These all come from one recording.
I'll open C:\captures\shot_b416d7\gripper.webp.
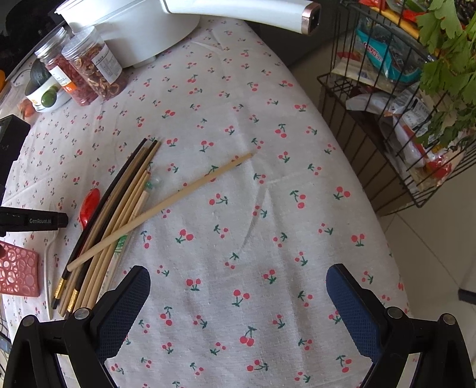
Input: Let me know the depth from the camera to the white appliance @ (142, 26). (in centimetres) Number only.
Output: 22.3
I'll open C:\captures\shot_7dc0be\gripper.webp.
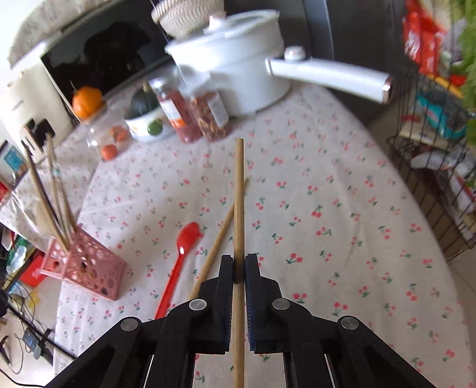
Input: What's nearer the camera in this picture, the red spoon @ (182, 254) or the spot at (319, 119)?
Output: red spoon @ (182, 254)
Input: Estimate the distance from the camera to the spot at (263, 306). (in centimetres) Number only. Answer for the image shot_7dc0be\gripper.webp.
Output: 7.8
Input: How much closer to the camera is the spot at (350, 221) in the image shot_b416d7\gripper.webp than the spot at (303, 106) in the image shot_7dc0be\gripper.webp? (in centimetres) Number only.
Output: 21.1
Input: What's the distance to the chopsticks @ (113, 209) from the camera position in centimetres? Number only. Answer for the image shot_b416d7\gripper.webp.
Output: 21.5
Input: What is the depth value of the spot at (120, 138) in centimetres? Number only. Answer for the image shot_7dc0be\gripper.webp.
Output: 51.0
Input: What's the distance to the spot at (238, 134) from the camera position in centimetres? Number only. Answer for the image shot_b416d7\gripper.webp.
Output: 22.8
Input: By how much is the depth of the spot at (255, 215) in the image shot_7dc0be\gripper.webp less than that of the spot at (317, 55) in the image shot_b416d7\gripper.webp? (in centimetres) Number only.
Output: 37.6
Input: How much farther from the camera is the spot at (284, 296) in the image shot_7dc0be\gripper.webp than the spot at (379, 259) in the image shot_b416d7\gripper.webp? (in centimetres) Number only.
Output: 4.5
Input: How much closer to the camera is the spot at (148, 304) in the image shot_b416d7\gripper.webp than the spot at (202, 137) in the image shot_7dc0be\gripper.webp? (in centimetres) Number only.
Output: 24.0
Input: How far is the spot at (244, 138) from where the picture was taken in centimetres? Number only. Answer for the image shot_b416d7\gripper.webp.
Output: 22.5
